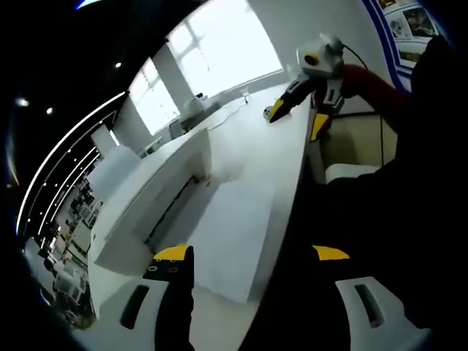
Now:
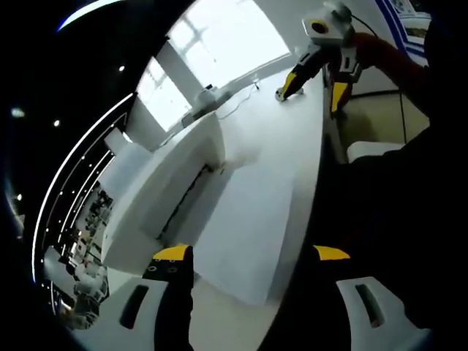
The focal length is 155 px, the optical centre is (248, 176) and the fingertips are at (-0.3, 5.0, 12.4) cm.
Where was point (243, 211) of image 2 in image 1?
[228, 222]
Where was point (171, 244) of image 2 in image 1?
[159, 248]
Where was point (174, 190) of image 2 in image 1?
[163, 198]
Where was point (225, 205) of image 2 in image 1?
[212, 215]
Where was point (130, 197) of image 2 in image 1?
[123, 200]
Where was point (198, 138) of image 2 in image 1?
[189, 151]
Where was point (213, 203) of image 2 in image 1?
[199, 213]
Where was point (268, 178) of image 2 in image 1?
[251, 194]
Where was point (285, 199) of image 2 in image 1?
[266, 212]
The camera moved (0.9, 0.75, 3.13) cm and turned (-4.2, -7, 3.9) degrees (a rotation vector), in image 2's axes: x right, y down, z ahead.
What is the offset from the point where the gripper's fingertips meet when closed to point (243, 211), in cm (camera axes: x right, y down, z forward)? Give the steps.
Same point in image 1: (228, 222)
Lens distortion: small
With the camera's turn undone = (228, 222) rotated by (4.2, 7, -3.9) degrees = (250, 210)
Disparity in x = 250 - 243 = 7 px, too small to triangulate
Depth by eye ≈ 21.0 cm
Right of the camera ≈ -0.6 cm
Down from the camera ≈ 4.9 cm
Offset = (right, down, depth) - fingertips = (-0.6, 4.9, 21.0) - (-0.3, 5.0, 12.4) = (-0.3, -0.1, 8.6) cm
Is that point where the fingertips would close? no
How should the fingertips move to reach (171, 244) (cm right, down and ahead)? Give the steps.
Same point in image 1: (159, 248)
Lens distortion: too large to triangulate
Depth by eye ≈ 28.0 cm
Right of the camera ≈ -16.5 cm
Down from the camera ≈ 14.7 cm
Offset = (right, down, depth) - fingertips = (-16.5, 14.7, 28.0) - (-0.3, 5.0, 12.4) = (-16.2, 9.7, 15.6) cm
Is that point where the fingertips would close? no
